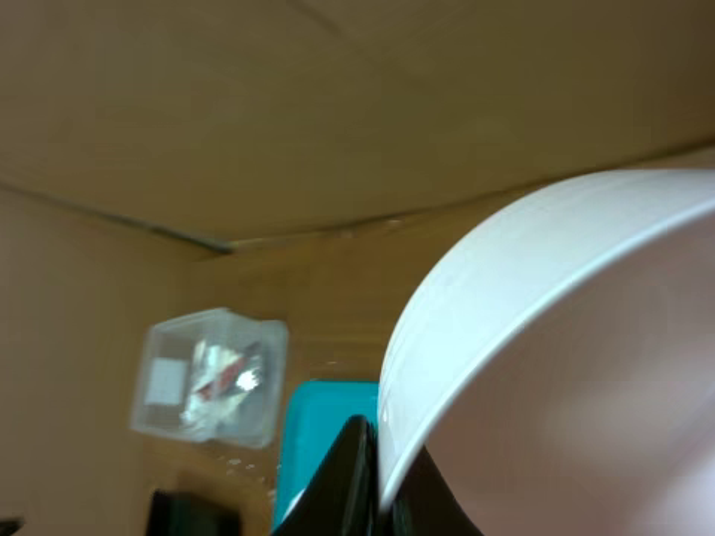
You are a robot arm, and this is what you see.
The camera sees the spot at x=702, y=459 at a depth of 11cm.
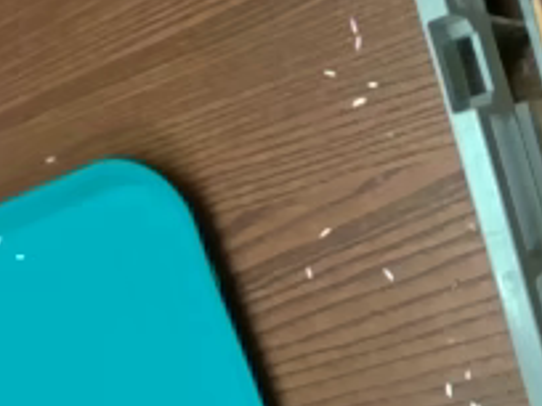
The camera sees the spot at x=306, y=131 at a depth of 40cm.
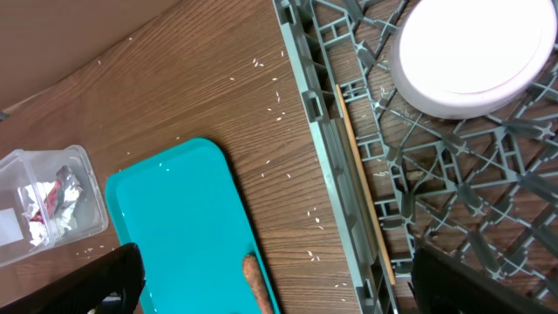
The camera sees the spot at x=87, y=37 at a depth of 46cm.
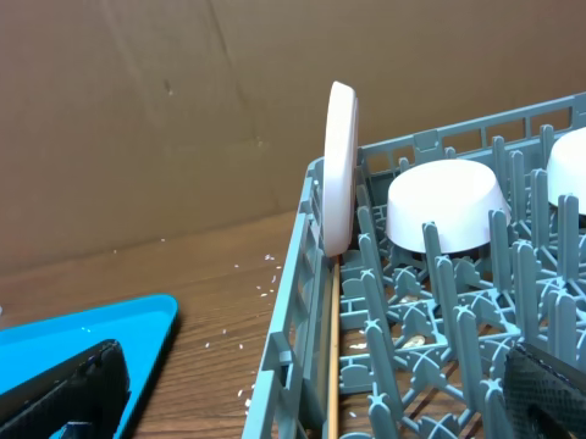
The camera sees the spot at x=473, y=366 at a depth of 22cm.
